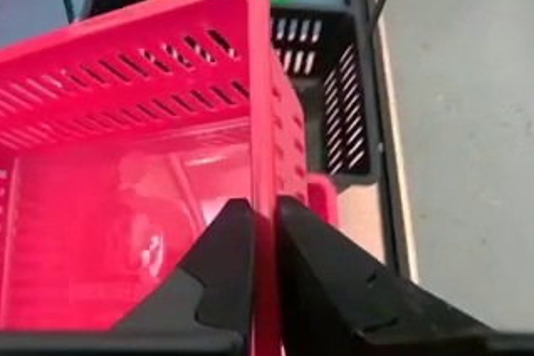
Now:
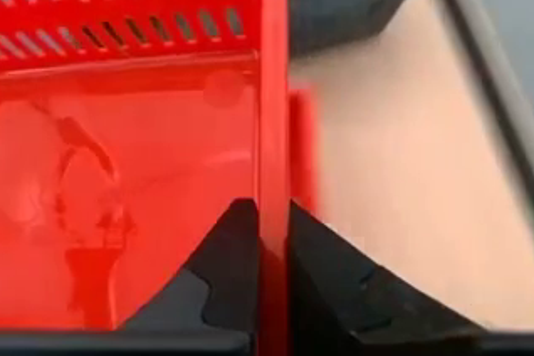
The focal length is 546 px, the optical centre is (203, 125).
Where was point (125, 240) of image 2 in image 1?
hidden
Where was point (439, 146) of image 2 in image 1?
hidden
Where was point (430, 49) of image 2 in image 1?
[359, 231]
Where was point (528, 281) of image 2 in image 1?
out of view
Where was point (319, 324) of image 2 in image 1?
on the gripper
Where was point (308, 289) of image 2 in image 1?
on the gripper
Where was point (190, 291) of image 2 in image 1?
on the gripper
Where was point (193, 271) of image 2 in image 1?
on the gripper
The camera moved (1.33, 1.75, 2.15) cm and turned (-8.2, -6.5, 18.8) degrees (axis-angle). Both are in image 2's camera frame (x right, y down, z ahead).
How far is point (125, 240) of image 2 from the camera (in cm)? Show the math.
Same point in image 1: hidden, so can't triangulate
Depth by eye: about 16.1 cm
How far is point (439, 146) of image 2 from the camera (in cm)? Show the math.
Same point in image 1: hidden, so can't triangulate
Depth by eye: about 23.8 cm
